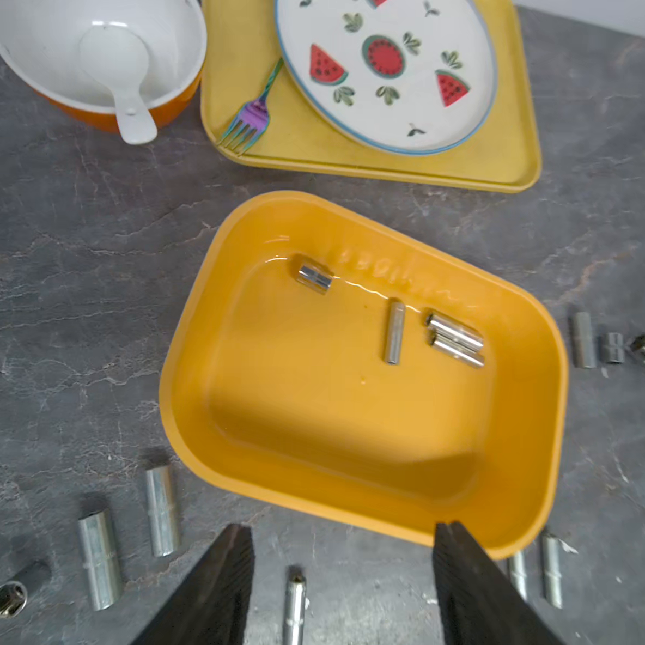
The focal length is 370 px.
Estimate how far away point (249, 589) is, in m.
0.093
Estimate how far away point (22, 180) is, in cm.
24.4
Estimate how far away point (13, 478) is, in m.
0.215
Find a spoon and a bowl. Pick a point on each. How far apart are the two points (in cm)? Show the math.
Spoon: pixel (114, 55), depth ≈ 25.9 cm
Bowl: pixel (358, 441), depth ≈ 26.9 cm
Gap across the image ≈ 31.1 cm
Depth gap = 26.9 − 25.9 = 1.0 cm
Distance = √(gap across the image² + depth gap²) = √(31.1² + 1.0²) = 31.1 cm
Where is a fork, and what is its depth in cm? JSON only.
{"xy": [249, 126], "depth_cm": 28.6}
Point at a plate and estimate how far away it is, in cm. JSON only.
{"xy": [390, 64], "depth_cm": 32.8}
